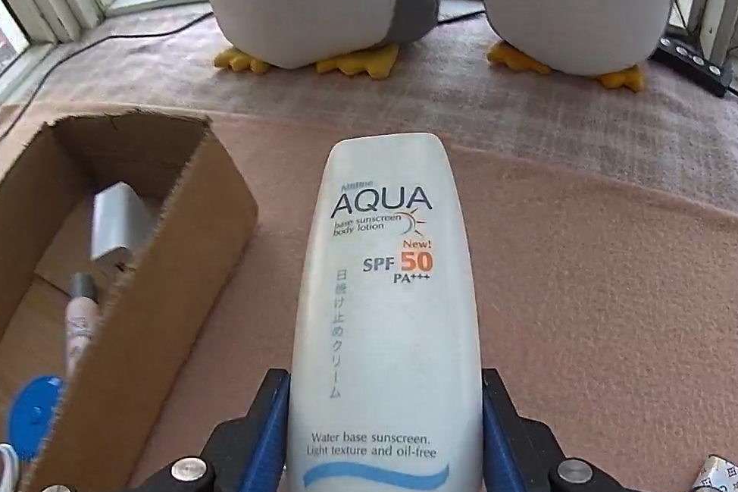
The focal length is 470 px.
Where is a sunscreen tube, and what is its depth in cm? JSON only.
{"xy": [386, 340], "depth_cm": 10.1}
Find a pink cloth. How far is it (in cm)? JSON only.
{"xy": [682, 302], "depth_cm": 18.0}
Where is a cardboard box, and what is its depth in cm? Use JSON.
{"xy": [151, 310], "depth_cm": 17.1}
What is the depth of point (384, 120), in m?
0.272
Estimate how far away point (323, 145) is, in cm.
26.6
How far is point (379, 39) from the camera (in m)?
0.288
